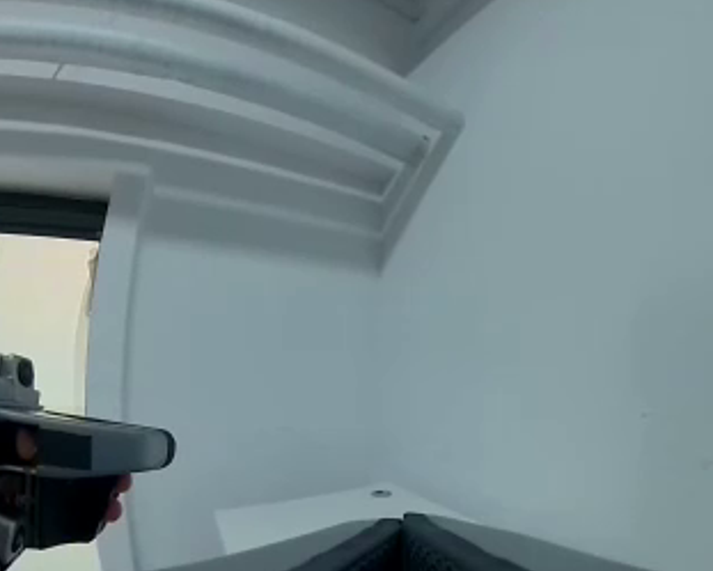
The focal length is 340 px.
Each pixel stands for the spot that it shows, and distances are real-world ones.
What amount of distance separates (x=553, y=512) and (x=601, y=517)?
12.6 centimetres

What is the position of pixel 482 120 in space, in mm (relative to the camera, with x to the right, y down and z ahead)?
(408, -571, 1094)

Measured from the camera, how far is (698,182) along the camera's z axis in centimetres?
49.5

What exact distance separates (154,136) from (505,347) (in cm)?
141.8

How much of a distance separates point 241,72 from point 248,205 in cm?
47.6

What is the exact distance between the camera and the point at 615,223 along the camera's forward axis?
649mm

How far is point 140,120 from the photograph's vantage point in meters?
1.208

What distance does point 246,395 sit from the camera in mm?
1163

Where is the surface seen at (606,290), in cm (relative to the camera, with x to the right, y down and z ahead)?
(54.4, -0.6, 64.5)

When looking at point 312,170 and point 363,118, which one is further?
point 312,170

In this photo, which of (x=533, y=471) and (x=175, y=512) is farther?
(x=175, y=512)

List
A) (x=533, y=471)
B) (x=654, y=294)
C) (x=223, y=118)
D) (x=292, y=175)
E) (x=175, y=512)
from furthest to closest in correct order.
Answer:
(x=292, y=175)
(x=223, y=118)
(x=175, y=512)
(x=533, y=471)
(x=654, y=294)

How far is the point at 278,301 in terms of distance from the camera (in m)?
1.301

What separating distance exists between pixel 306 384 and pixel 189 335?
0.447 metres

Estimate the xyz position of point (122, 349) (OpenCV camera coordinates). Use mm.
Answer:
(-742, 178, 1001)

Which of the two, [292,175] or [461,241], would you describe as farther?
[292,175]

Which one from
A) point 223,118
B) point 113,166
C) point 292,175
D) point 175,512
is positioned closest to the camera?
point 175,512

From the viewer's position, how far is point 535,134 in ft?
2.922

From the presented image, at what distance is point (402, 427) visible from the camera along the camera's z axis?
1.206 meters

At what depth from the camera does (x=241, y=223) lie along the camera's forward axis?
1310 millimetres

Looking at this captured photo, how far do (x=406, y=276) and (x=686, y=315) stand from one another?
95.2 cm

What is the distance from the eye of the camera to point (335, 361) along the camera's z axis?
1341 mm

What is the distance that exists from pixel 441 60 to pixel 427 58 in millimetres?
133
